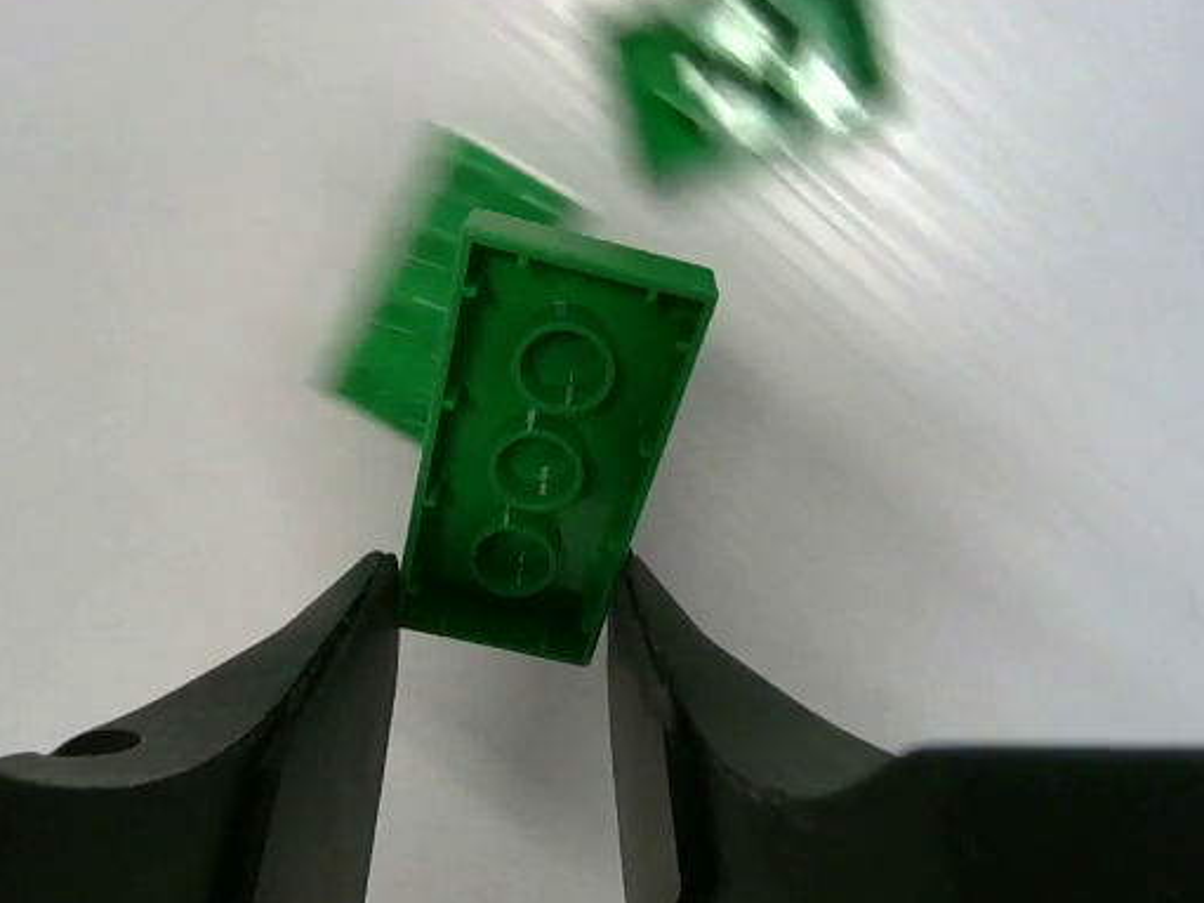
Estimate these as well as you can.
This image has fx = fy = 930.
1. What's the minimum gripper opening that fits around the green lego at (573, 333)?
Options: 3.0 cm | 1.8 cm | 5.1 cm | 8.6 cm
3.0 cm
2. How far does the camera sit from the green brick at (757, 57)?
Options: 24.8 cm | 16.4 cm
16.4 cm
